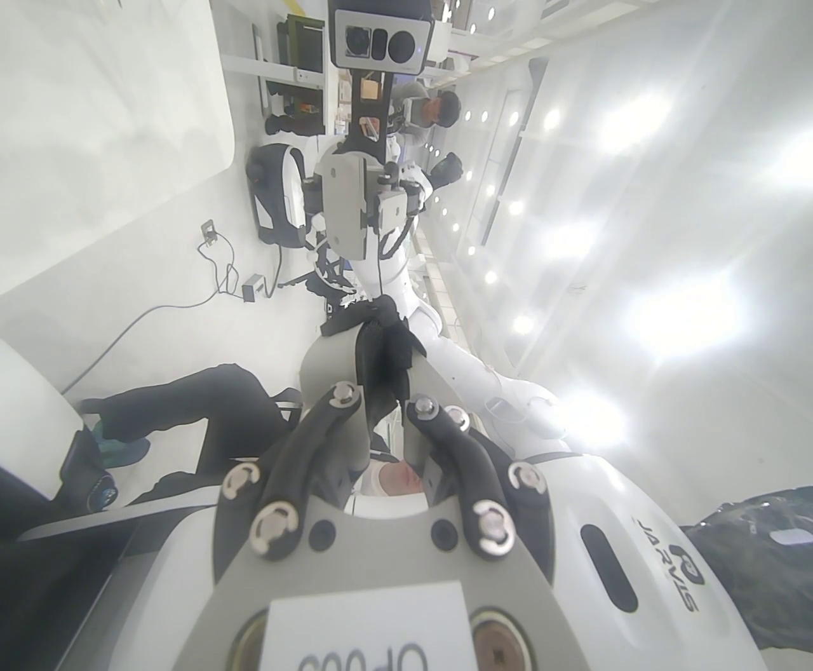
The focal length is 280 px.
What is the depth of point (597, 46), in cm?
414.7
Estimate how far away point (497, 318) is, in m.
6.026
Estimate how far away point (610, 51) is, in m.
4.015
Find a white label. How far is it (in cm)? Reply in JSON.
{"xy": [416, 628], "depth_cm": 4.8}
